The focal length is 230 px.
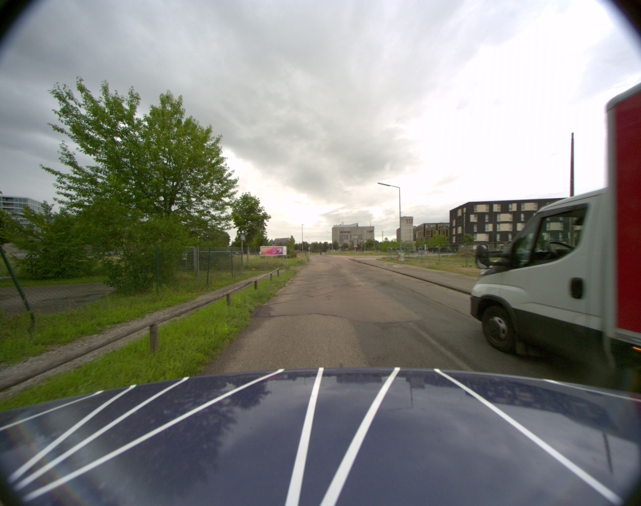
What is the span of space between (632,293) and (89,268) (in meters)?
21.2

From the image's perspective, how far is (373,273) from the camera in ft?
52.2

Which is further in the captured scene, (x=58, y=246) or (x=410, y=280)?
(x=58, y=246)

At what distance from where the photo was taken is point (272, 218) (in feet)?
70.1

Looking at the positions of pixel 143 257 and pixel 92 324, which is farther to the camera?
pixel 143 257

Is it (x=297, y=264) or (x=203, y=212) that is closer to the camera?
(x=203, y=212)

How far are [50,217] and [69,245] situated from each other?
7.07 ft

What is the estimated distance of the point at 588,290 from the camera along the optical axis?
217 centimetres

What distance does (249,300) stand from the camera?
7251 mm

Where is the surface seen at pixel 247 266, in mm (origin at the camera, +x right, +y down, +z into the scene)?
(-6505, 1007, 19651)

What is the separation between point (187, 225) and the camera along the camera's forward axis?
535 inches

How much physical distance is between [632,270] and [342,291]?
7653 mm

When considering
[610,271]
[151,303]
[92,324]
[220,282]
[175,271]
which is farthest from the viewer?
[220,282]

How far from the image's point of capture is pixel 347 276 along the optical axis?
14.4 metres

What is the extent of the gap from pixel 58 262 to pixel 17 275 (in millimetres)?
2208

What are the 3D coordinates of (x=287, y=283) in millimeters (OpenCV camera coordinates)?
(-1828, 1447, 11880)

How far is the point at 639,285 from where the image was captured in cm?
197

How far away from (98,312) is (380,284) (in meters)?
10.6

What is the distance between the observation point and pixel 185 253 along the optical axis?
8.33 metres

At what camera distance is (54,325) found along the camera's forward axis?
5.22 meters

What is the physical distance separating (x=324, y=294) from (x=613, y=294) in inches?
300

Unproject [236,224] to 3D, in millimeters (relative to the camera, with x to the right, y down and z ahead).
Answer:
(-7425, -2734, 19691)

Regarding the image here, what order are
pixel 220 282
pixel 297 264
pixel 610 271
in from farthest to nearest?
pixel 297 264 → pixel 220 282 → pixel 610 271
